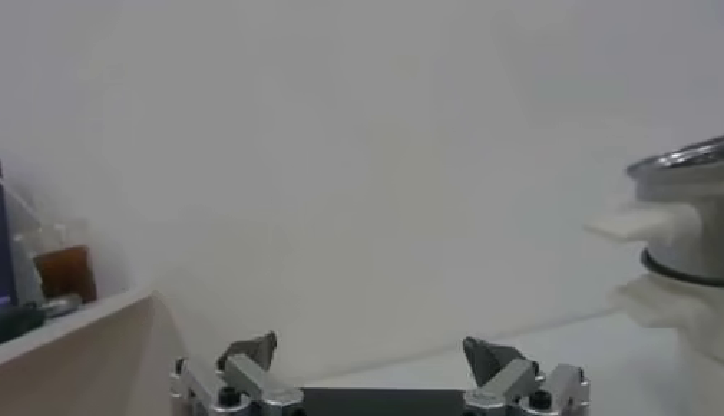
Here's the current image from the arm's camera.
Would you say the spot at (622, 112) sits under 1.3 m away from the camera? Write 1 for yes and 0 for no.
1
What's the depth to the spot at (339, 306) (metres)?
0.680 m
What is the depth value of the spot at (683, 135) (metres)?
0.628 m
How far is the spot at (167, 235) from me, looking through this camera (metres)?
0.709 m
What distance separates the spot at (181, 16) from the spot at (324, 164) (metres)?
0.299 m
